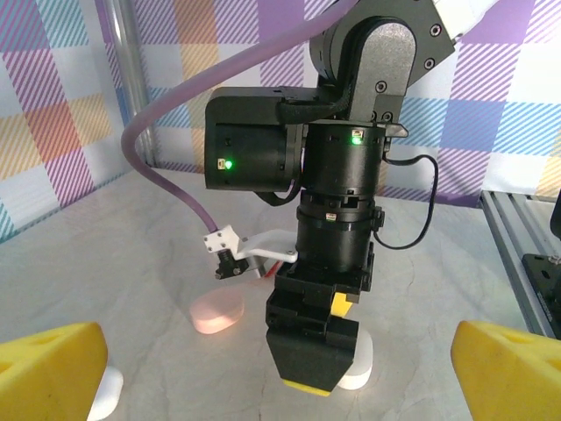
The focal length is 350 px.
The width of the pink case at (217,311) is 5.7 cm.
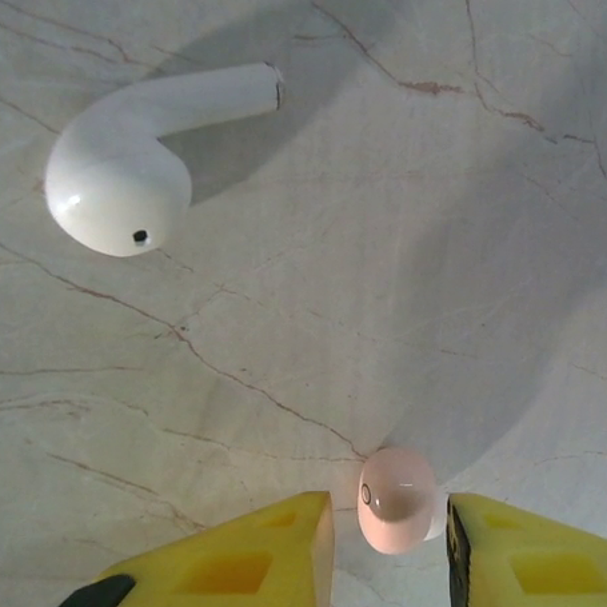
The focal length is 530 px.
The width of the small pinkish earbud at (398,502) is 1.7 cm.
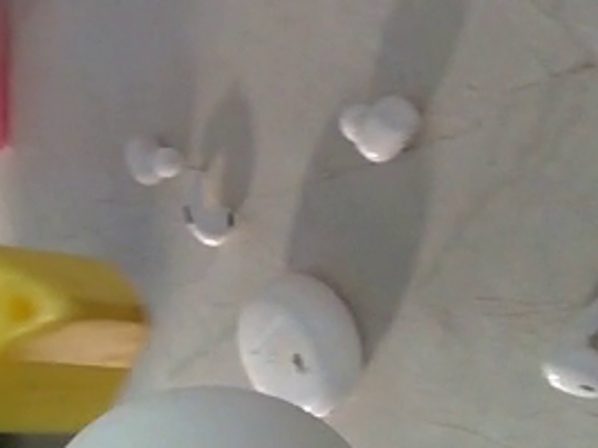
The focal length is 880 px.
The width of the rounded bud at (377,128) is 2.0 cm.
